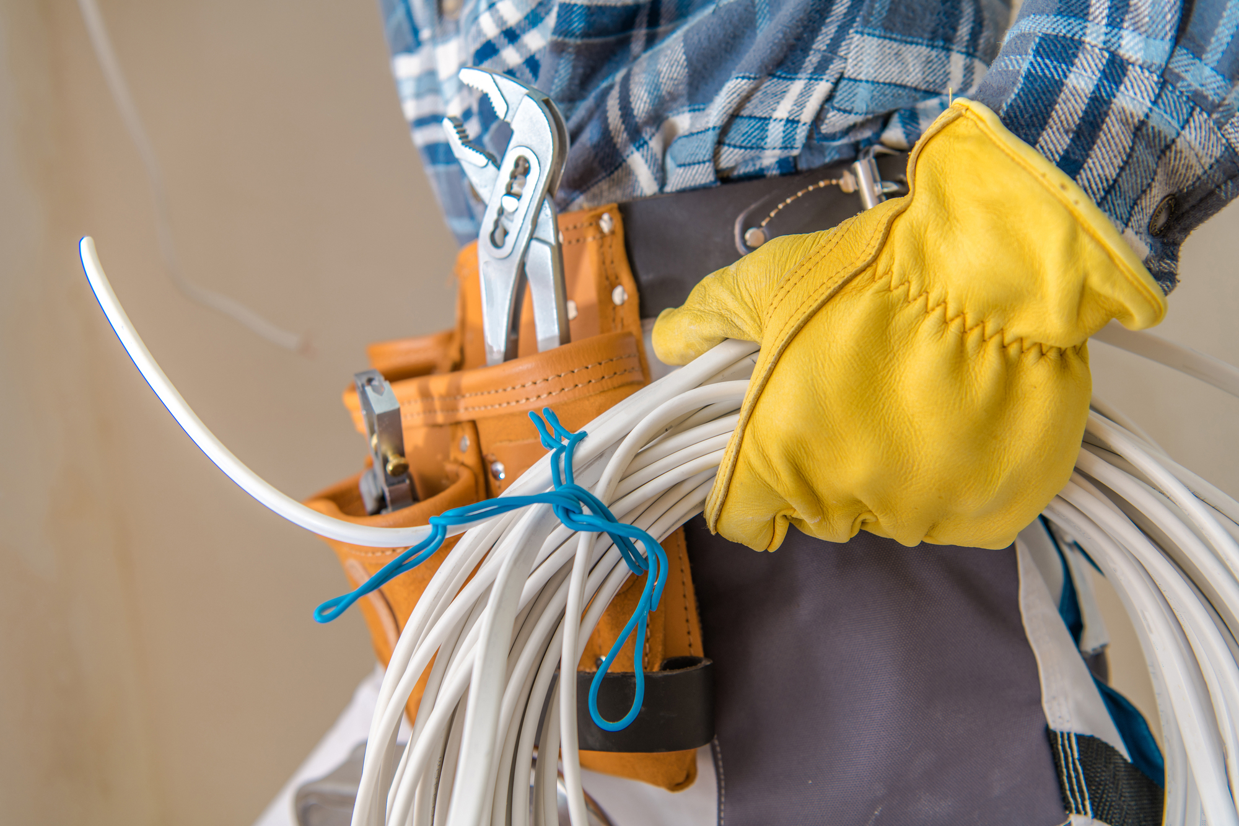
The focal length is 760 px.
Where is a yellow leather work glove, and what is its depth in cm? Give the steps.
Location: (918, 350)
Edges: (710, 525), (1093, 205)
Span in pixels = √((1093 - 710)² + (525 - 205)²) = 499 px
Physical span ≈ 14.5 cm
Depth = focal length × physical span / span in pixels = 760 × 14.5 / 499 = 22.1 cm
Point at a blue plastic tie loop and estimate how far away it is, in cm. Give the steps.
Location: (573, 518)
Edges: (430, 523), (665, 578)
Span in pixels = √((665 - 430)² + (578 - 523)²) = 241 px
Physical span ≈ 7.7 cm
Depth = focal length × physical span / span in pixels = 760 × 7.7 / 241 = 24.3 cm
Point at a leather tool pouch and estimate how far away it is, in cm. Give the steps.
Location: (500, 448)
Edges: (461, 254), (644, 780)
Span in pixels = √((644 - 461)² + (780 - 254)²) = 557 px
Physical span ≈ 22.6 cm
Depth = focal length × physical span / span in pixels = 760 × 22.6 / 557 = 30.8 cm
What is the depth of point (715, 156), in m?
0.31
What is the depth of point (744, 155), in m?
0.30
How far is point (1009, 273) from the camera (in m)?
0.20
